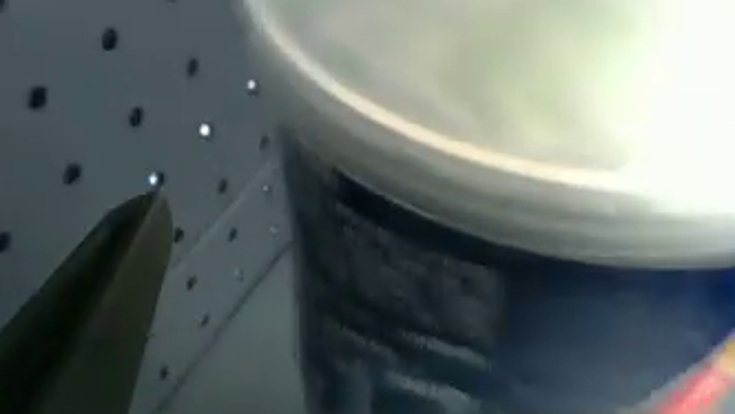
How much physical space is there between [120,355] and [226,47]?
0.162m

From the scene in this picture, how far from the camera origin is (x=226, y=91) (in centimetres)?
25.3

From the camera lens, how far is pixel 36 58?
0.179 metres

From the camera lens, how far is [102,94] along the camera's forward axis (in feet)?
0.665

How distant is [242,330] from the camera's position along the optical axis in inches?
11.42

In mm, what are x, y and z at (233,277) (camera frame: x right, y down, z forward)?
(-53, 29, 289)

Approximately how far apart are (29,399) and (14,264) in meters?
0.122

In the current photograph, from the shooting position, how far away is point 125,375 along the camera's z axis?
0.103 meters

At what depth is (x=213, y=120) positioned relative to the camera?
251 millimetres

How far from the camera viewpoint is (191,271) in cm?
26.3

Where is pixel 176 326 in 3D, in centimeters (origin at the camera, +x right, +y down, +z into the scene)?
(-6.9, 4.3, 26.2)

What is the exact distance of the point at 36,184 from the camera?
0.191 m

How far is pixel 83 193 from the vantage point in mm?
207

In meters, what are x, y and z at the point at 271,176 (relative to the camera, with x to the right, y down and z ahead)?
(-0.039, -0.012, 0.297)
